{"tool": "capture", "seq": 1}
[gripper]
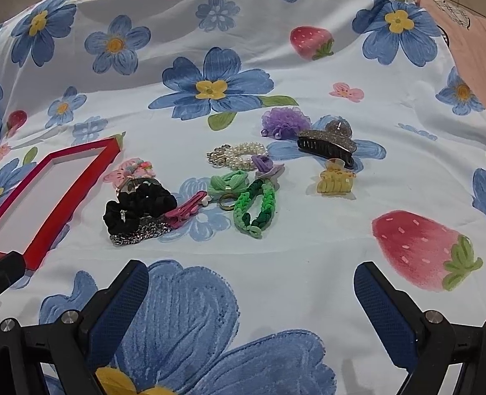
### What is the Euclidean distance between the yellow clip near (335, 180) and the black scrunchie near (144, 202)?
That's roughly 21.7 centimeters.

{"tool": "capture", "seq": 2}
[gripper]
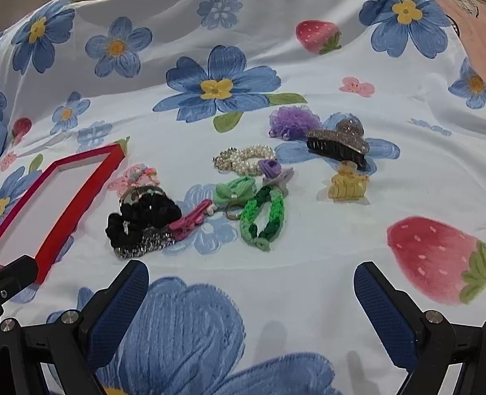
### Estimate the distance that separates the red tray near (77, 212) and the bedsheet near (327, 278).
roughly 33.2 centimeters

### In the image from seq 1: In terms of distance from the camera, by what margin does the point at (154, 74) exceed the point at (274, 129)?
18.1 centimeters more distance.

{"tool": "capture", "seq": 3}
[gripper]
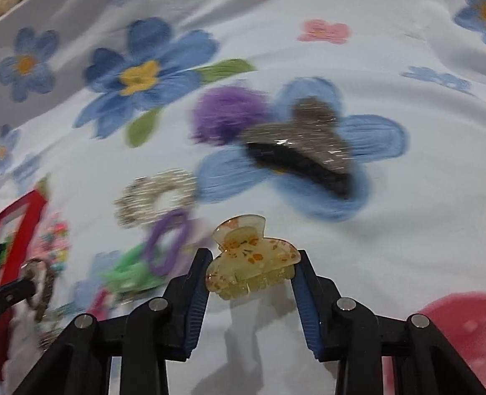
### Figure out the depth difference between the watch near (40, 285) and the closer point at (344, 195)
Around 5.2 centimeters, I think.

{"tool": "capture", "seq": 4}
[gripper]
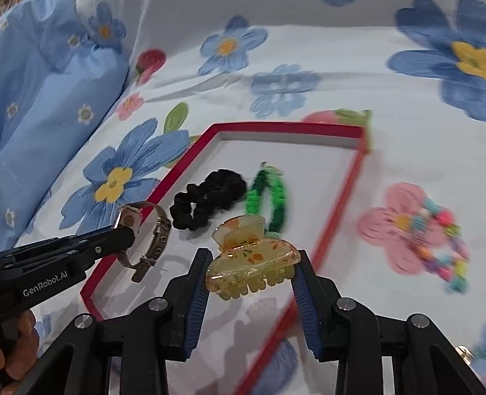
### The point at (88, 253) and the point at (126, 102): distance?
Around 49.3 centimeters.

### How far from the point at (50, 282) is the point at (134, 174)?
Looks like 29.0 centimeters.

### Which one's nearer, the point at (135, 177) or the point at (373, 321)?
The point at (373, 321) sits closer.

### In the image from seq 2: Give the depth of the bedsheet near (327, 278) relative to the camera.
That's 18.8 centimeters.

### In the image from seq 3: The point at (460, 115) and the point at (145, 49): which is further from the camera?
It would be the point at (145, 49).

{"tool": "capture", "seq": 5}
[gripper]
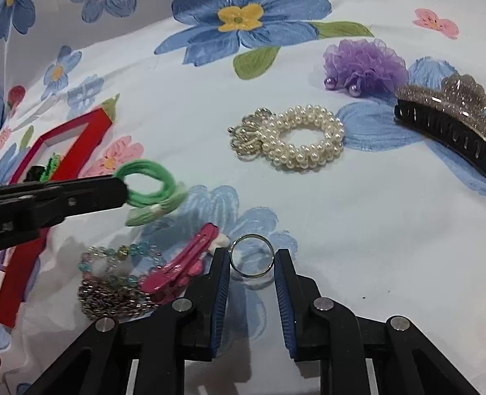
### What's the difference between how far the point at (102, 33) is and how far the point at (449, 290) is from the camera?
Approximately 29.6 centimeters.

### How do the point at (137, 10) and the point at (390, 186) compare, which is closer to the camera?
It's the point at (390, 186).

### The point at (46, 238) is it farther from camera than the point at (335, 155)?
yes

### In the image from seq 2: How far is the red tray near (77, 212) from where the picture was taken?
Roughly 31.4 centimeters.

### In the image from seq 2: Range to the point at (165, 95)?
I'd estimate 56.5 centimeters.

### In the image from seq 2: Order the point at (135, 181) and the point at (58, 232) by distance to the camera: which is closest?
The point at (58, 232) is in front.

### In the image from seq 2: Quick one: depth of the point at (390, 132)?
Close to 35.0 centimeters.

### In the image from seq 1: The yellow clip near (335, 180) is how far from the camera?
27.4 centimeters or so.

